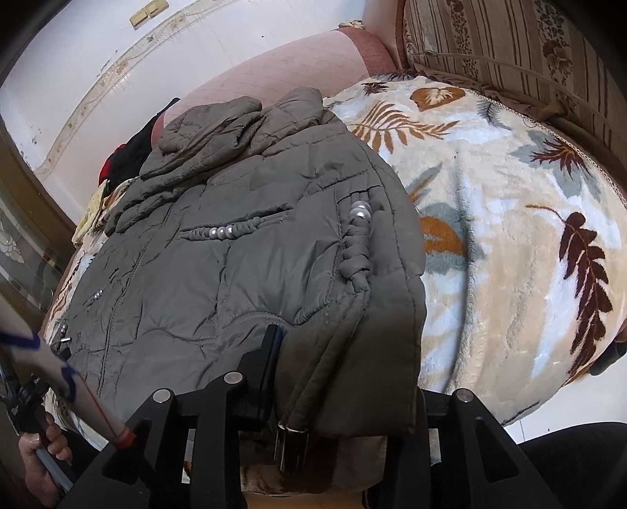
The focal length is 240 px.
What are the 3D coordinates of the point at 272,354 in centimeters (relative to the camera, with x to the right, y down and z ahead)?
(-1.5, 3.3, 9.0)

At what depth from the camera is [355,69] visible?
1.592ft

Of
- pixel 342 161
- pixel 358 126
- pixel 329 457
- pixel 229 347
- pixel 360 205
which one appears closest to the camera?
pixel 329 457

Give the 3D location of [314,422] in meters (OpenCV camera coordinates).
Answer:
(0.002, 0.053, 0.073)

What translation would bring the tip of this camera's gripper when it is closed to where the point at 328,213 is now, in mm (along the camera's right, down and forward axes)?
(11, -72, 20)

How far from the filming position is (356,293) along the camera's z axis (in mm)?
102

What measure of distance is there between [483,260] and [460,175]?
86 millimetres

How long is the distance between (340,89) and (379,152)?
473 millimetres

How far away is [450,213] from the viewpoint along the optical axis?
0.145m

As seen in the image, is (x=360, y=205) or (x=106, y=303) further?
(x=106, y=303)

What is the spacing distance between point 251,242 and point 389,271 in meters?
0.097

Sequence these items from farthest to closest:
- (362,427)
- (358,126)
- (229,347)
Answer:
(358,126)
(229,347)
(362,427)

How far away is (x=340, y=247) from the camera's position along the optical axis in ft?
0.428

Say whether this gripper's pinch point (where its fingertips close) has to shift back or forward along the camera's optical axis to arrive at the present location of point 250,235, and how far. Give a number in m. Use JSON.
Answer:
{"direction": "forward", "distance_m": 0.040}

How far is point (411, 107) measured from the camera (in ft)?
0.914

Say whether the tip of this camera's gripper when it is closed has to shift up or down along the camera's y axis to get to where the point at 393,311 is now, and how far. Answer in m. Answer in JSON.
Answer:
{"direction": "up", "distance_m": 0.021}

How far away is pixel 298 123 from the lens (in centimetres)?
28.1

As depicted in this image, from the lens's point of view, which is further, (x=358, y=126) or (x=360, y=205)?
(x=358, y=126)

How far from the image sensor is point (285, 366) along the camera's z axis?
0.280 feet

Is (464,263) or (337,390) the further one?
(464,263)

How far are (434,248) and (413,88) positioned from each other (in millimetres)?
441

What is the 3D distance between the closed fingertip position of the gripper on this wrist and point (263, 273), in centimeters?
4.5

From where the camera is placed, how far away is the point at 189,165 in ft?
0.923

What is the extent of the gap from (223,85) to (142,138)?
411 millimetres

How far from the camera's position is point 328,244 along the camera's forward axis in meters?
0.134

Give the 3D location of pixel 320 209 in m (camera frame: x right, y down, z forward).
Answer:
(0.007, -0.040, 0.154)

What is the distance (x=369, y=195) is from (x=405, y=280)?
0.071 metres
